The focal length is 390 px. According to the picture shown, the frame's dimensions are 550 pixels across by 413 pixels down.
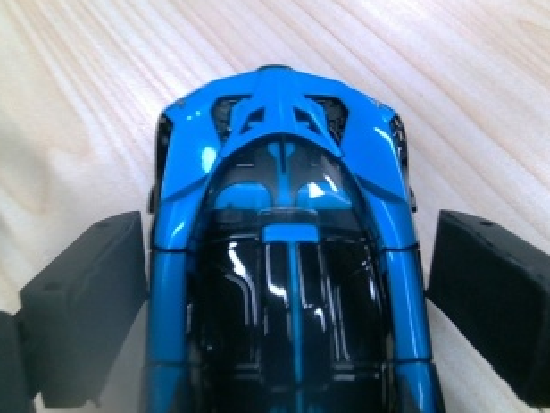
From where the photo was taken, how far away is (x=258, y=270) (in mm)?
74

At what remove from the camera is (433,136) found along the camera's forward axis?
0.134 m

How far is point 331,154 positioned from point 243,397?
51 mm

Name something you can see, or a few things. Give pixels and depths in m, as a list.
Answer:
- car (283,217): 0.078 m

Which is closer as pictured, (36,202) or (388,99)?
(36,202)

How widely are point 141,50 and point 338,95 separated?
9.0cm

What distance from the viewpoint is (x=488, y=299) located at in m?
0.076

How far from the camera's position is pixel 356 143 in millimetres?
86

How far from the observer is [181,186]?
8.2 centimetres

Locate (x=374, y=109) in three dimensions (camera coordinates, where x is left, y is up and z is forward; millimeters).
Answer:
(-22, 22, 90)

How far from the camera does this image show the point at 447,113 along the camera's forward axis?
138 mm

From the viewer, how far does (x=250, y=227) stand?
0.078 meters

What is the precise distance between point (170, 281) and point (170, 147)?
0.097ft

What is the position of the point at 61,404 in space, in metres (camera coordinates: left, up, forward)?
(0.035, -0.032, 0.061)

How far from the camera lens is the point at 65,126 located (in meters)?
0.129

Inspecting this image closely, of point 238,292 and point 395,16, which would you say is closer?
point 238,292

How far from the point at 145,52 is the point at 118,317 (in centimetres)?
10.6

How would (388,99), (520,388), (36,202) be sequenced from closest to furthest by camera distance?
(520,388) → (36,202) → (388,99)
